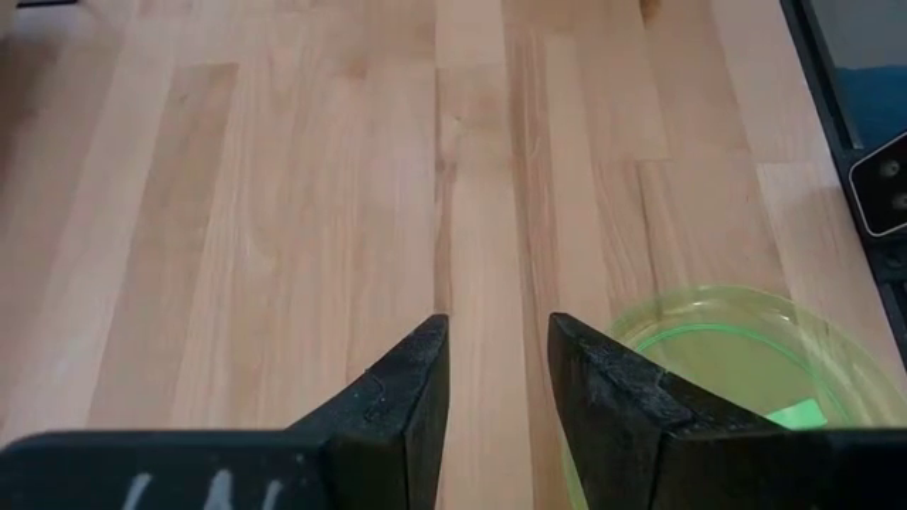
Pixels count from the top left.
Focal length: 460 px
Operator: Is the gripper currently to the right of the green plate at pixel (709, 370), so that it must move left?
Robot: Nope.
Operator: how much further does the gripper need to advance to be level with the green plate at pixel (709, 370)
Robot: I'd say 9.7 cm.
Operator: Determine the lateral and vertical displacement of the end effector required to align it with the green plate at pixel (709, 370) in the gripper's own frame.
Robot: It's 11.4 cm right and 7.3 cm down in the gripper's frame.
